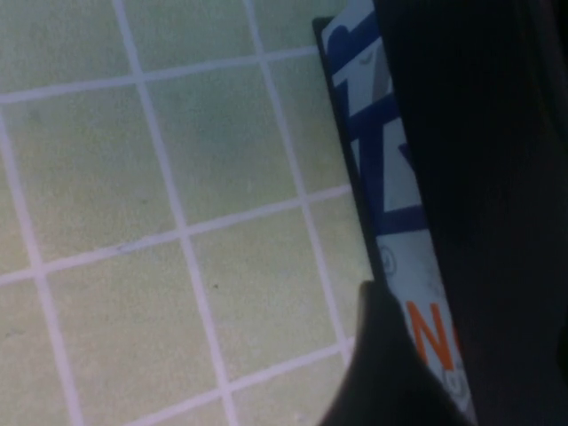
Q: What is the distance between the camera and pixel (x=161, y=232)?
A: 0.161 metres
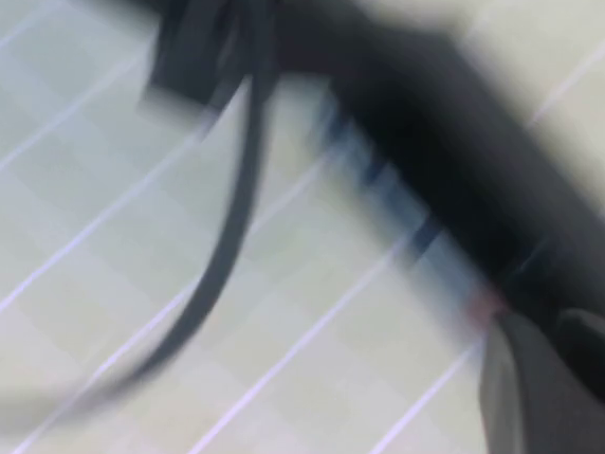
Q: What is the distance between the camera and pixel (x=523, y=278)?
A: 0.235 metres
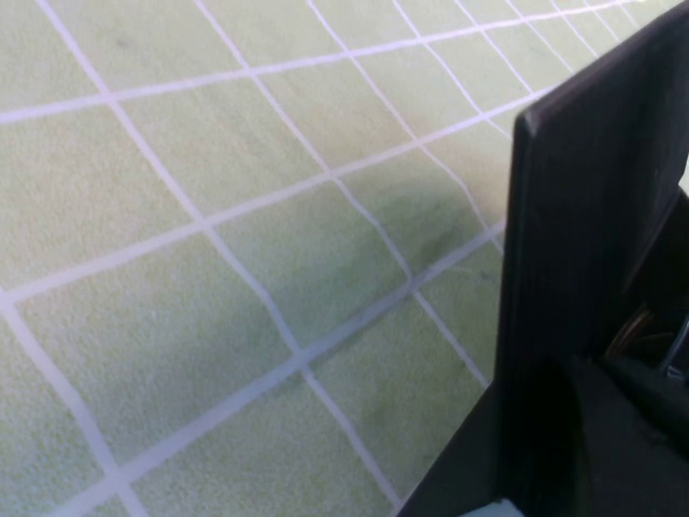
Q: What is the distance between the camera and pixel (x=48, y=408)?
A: 0.116 metres
